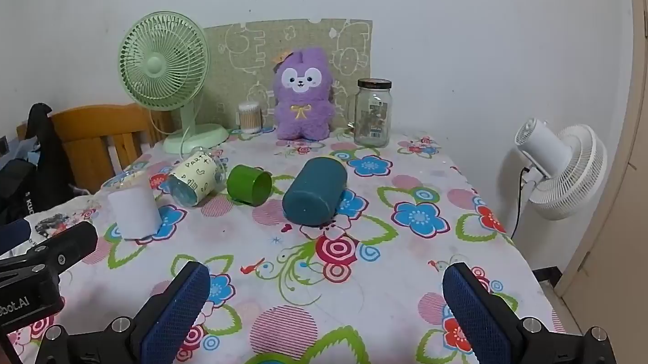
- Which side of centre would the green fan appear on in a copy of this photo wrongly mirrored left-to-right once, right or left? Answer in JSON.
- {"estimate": "right"}
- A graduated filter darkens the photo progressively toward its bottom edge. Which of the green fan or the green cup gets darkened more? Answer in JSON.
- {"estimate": "the green cup"}
